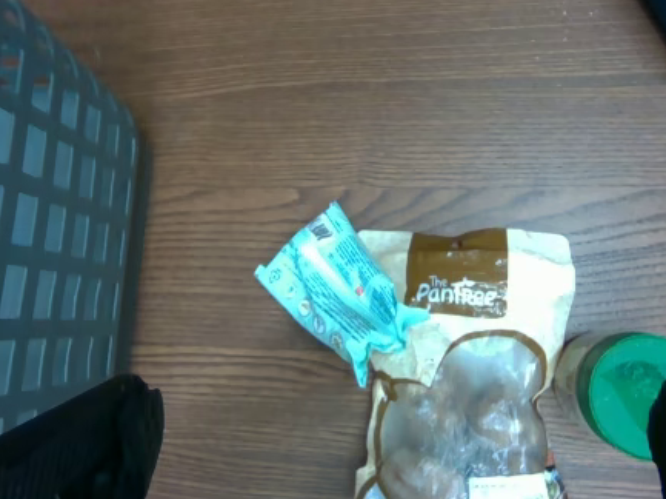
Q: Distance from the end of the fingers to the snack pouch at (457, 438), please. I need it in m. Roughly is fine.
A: 0.24 meters
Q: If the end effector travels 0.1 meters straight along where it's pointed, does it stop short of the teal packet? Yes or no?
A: yes
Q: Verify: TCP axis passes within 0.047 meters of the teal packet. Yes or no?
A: no
